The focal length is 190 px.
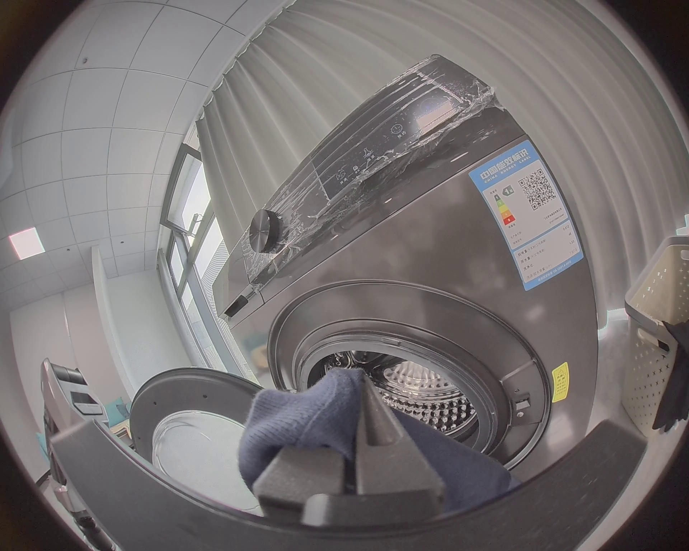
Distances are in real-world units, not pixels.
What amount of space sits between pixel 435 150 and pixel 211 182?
1.693 m

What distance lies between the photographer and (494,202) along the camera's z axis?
119mm

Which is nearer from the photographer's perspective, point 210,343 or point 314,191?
point 314,191

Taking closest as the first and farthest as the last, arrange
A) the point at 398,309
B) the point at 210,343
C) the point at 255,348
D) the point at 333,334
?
the point at 398,309, the point at 333,334, the point at 255,348, the point at 210,343

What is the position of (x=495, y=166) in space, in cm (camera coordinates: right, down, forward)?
(12.0, -8.7, 11.1)

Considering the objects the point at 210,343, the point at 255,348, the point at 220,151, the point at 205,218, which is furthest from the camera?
the point at 210,343

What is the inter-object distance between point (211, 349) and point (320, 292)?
10.206ft

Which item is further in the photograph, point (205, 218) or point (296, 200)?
point (205, 218)

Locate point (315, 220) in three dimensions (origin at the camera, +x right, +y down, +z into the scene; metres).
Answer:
(-0.032, -0.057, 0.192)

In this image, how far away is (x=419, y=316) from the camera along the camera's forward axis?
7.08 inches

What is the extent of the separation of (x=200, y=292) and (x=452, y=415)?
3084mm

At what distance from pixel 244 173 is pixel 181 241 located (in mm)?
2308

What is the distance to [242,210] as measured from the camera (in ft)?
3.411

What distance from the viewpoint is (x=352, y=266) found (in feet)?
0.637

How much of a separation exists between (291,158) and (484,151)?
921mm

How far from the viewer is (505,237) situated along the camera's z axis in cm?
12.0

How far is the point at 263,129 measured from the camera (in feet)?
2.843

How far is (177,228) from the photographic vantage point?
2.128 metres

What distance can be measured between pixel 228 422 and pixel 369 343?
1.098 ft

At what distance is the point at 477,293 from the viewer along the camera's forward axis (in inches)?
5.59

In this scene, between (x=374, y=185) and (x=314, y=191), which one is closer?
(x=374, y=185)

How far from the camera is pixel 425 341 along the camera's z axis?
0.601 ft

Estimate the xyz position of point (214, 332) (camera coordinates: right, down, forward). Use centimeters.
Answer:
(-186.1, 82.2, 224.3)
